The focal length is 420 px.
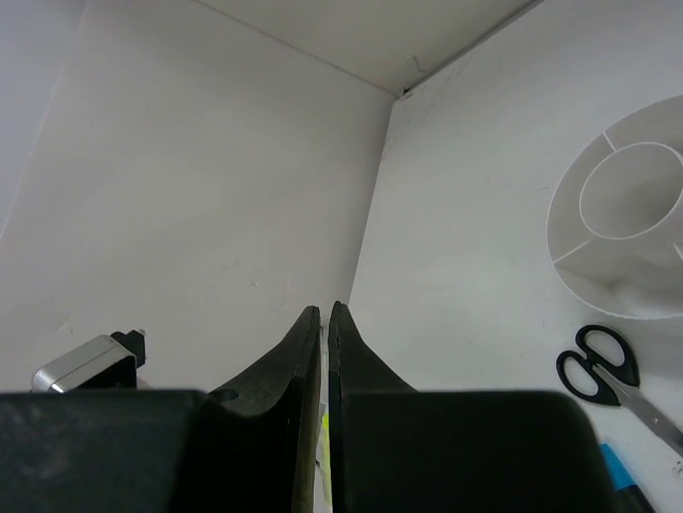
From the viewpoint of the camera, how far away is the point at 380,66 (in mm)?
815

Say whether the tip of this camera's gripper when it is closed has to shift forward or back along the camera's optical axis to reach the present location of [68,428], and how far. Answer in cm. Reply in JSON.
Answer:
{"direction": "back", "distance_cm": 11.7}

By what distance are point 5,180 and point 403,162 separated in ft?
2.050

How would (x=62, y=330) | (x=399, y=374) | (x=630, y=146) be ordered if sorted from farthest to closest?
(x=62, y=330), (x=399, y=374), (x=630, y=146)

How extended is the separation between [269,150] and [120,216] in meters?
0.281

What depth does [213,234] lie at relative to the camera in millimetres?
733

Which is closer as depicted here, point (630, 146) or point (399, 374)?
point (630, 146)

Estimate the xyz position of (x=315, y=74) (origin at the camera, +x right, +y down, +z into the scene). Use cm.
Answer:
(-5.6, -36.6, 83.0)

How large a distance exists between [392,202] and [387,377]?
679 mm

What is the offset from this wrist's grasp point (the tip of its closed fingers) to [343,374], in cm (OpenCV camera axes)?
(0.5, 0.4, -6.4)

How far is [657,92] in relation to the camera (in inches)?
14.83

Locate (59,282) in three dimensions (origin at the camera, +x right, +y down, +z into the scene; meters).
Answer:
(-0.433, 0.035, 0.636)

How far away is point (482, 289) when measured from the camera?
0.499 m

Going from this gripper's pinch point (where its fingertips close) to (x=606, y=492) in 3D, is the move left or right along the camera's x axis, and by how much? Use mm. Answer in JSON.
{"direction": "right", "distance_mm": 24}

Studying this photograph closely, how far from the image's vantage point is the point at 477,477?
1.17 inches

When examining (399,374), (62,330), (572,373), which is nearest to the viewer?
(572,373)

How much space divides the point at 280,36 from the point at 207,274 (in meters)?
0.467

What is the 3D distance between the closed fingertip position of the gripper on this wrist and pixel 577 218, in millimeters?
273

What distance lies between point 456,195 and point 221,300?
1.401ft

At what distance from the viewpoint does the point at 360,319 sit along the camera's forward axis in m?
0.733

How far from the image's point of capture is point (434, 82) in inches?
28.86

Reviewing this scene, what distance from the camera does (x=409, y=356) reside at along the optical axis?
58.5 centimetres

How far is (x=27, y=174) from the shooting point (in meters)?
0.628

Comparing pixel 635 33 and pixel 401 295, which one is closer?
pixel 635 33

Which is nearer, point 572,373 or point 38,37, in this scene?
point 572,373

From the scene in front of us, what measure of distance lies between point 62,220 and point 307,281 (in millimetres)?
410

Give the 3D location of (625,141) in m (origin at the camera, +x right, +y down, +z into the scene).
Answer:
(0.205, -0.086, 0.303)
